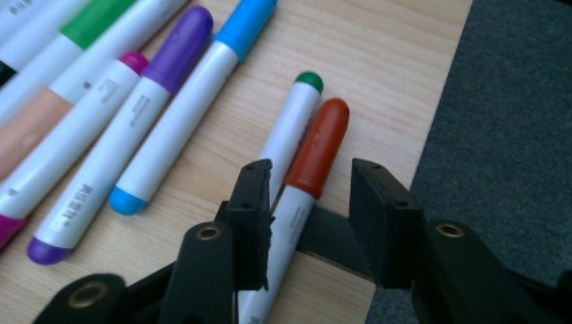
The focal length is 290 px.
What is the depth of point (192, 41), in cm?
14.3
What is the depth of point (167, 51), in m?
0.139
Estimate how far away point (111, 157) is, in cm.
12.8
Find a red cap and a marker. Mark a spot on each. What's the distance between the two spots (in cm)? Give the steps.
Red cap: pixel (310, 166), depth ≈ 13.1 cm
Marker: pixel (138, 184), depth ≈ 12.6 cm
Offset in the image plane ≈ 7.5 cm
Depth offset = 13.1 - 12.6 = 0.5 cm
Straight-line distance = √(offset in the image plane² + depth offset²) = √(7.5² + 0.5²) = 7.5 cm
